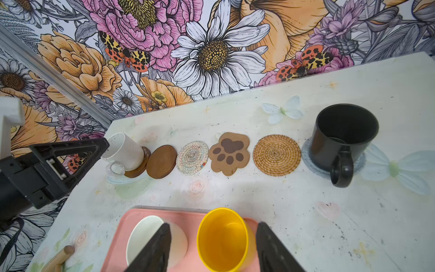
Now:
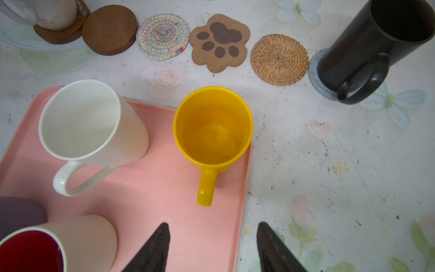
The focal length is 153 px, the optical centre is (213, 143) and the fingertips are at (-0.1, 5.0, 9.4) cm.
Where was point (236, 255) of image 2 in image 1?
out of view
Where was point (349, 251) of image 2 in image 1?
out of view
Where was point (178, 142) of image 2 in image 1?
[200, 255]
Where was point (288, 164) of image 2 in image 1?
[305, 252]
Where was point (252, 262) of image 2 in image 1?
out of view
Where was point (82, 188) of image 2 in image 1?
out of view
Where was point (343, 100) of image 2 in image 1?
[335, 184]
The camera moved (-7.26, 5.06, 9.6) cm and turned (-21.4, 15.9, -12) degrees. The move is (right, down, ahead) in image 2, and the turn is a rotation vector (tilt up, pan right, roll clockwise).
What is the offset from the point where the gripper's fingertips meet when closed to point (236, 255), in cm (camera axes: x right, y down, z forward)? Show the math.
Match in image 1: out of view, so can't triangulate
Depth: about 20.3 cm
Right of the camera: about 3.1 cm
Down from the camera: about 13.9 cm
Offset = (right, down, depth) - fingertips = (3.1, 13.9, 20.3) - (-0.1, 5.0, 9.4) = (3.2, 8.9, 10.9) cm
Would closing now pinch that exact spot? no
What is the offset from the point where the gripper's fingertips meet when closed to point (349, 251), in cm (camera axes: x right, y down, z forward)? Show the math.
Match in image 1: out of view, so can't triangulate
Depth: about 21.3 cm
Right of the camera: about 19.1 cm
Down from the camera: about 14.1 cm
Offset = (right, down, depth) - fingertips = (19.1, 14.1, 21.3) - (-0.1, 5.0, 9.4) = (19.2, 9.1, 11.9) cm
Would closing now pinch that exact spot? no
